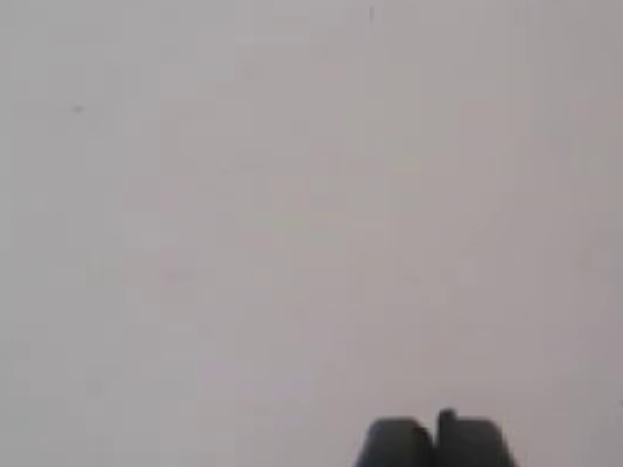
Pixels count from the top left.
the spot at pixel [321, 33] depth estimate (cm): 32.9
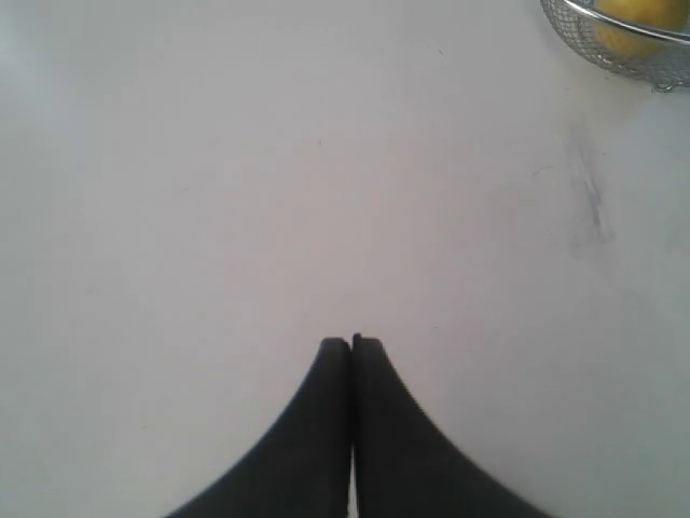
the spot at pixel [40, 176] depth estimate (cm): 33.0
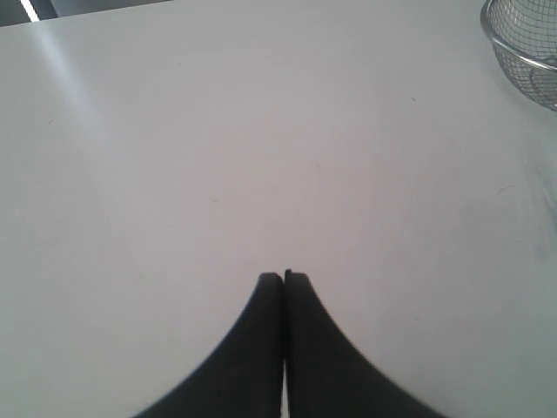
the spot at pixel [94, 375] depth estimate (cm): 24.2
